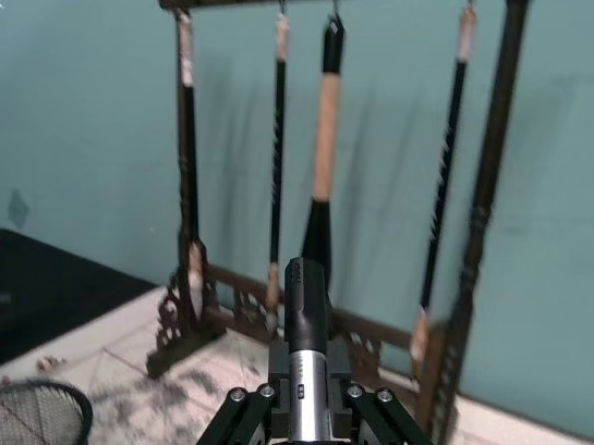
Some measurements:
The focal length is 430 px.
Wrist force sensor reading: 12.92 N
- how far is it the black-capped silver-barrelled marker located at [307, 312] to the point at [358, 82]
No need to be exact. Don't use digits.
- Twenty-eight centimetres
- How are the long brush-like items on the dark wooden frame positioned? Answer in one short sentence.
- They are hanging down from the top bar of the frame.
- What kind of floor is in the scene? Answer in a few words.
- A pale, patterned tile floor
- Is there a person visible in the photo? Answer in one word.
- No
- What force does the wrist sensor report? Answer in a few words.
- 12.92 N
- What's the additional depth of the point at [243, 89] compared with the black-capped silver-barrelled marker located at [307, 312]? No need to be exact. Don't use digits.
- Twenty-eight centimetres
